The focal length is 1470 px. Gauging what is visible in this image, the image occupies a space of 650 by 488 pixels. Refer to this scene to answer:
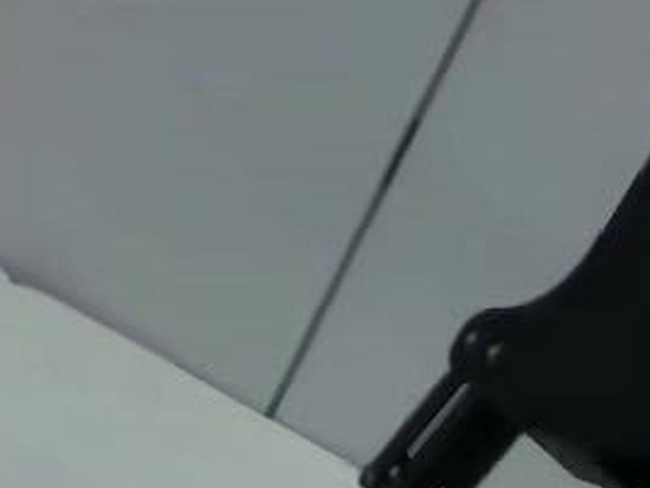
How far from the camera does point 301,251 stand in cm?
86.9

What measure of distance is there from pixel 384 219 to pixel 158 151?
143 millimetres

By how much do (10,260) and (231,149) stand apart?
16.2 cm

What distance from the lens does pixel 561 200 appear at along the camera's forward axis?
83.3cm

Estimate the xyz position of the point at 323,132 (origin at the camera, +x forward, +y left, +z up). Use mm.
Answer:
(861, 1, 64)

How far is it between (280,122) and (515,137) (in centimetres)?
13.4

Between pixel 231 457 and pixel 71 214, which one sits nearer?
pixel 231 457

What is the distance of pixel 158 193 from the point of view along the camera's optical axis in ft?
2.915

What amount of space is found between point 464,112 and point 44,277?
276mm

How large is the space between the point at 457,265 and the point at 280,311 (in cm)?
10.7

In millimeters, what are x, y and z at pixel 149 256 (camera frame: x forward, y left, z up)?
(893, 106, -7)

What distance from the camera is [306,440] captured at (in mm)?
876

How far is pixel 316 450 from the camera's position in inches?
34.01

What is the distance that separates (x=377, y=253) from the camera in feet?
2.817

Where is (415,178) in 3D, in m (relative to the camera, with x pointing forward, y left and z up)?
(0.850, -0.051, 0.037)

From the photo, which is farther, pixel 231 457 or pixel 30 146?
pixel 30 146

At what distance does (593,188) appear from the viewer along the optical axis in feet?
2.719

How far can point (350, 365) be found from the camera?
867mm

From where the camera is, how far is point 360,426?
86.9 cm

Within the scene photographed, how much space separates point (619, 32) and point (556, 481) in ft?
0.811
